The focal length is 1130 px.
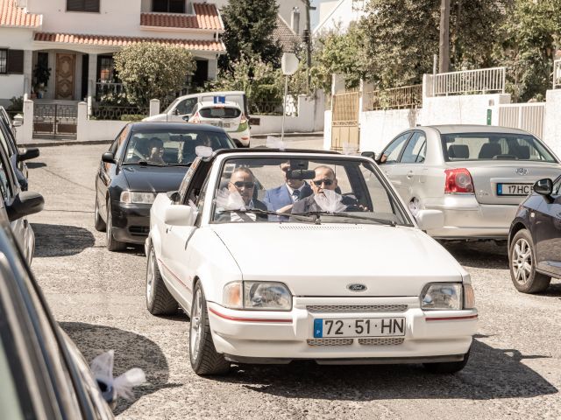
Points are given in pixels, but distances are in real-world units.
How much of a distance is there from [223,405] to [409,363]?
1.21 meters

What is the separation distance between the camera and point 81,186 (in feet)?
79.4

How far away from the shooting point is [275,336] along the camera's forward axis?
6254mm

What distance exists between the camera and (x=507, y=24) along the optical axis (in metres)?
39.7

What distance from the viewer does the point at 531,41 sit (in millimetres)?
39062

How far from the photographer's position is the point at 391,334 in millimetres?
6344

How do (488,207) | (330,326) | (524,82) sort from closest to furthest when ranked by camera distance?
(330,326), (488,207), (524,82)

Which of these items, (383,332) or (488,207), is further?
(488,207)

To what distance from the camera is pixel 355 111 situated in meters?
40.2

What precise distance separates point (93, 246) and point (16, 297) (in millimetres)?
12152

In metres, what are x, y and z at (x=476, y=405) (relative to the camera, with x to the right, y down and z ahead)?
(1.11, 1.11, 6.39)

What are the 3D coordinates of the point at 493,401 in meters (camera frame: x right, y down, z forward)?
(1.22, 1.10, 6.51)

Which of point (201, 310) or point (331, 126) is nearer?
point (201, 310)

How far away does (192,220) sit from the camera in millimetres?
7621

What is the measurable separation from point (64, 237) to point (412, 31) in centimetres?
2404

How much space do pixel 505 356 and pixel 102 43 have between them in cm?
4444

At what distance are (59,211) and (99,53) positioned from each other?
1360 inches

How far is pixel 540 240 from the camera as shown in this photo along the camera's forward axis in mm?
10719

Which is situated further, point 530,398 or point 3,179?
point 3,179

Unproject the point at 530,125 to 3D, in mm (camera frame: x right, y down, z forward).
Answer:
(5172, -1748, 23344)

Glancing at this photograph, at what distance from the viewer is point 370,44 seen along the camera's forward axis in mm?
37938

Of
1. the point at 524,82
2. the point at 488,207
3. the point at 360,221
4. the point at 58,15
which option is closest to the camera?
the point at 360,221

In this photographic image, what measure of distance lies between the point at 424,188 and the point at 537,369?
6195mm
